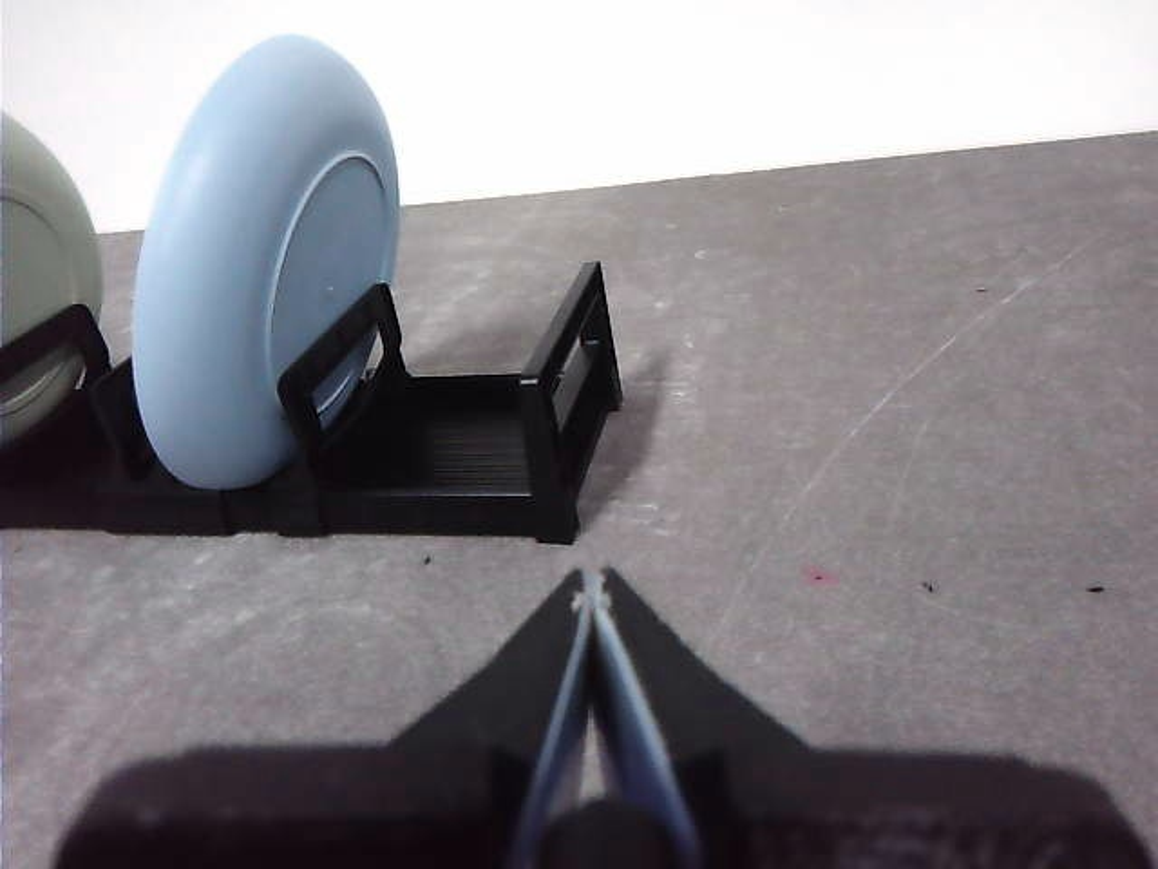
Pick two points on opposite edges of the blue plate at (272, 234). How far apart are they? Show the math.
Physical size ≈ 17.6 cm
Edges: (161, 458), (354, 71)
Apparent size = √((354 − 161)² + (458 − 71)²) = 432 px
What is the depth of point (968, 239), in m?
0.539
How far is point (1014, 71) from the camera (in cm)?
67.3
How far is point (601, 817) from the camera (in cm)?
19.1
